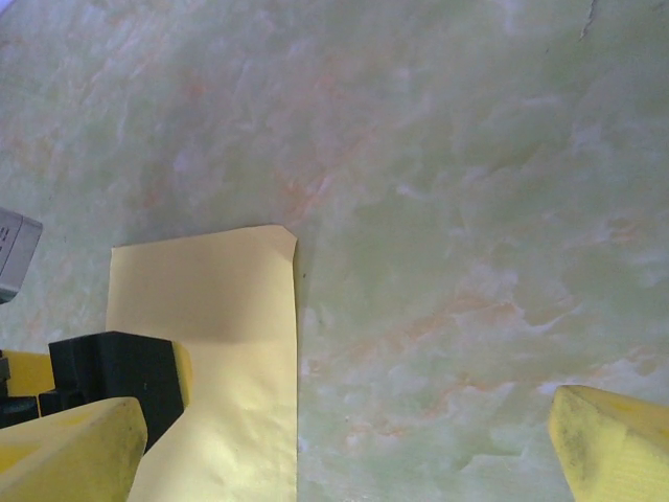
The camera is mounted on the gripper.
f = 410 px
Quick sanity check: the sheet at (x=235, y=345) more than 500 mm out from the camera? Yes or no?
No.
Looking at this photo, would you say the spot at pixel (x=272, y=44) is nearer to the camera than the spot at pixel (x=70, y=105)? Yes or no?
Yes.
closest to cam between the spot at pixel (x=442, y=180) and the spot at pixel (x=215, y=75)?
spot at pixel (x=442, y=180)
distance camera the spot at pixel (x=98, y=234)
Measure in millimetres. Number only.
354
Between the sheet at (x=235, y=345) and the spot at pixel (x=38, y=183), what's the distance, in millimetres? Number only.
338
